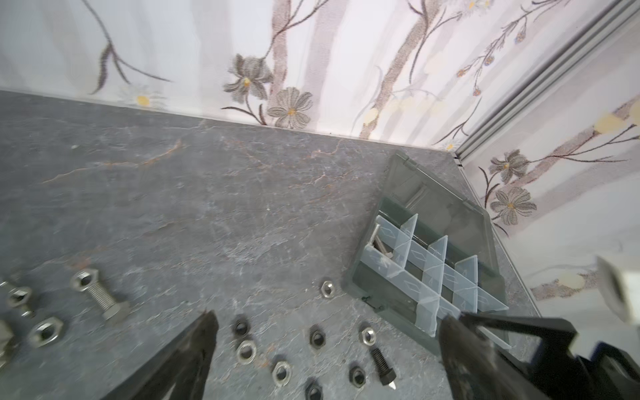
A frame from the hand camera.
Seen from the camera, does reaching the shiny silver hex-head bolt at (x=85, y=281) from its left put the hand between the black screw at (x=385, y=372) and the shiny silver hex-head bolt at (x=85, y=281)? No.
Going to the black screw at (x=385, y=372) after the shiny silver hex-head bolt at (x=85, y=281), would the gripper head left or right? Right.
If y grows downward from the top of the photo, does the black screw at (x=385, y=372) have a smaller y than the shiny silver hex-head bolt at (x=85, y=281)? No.
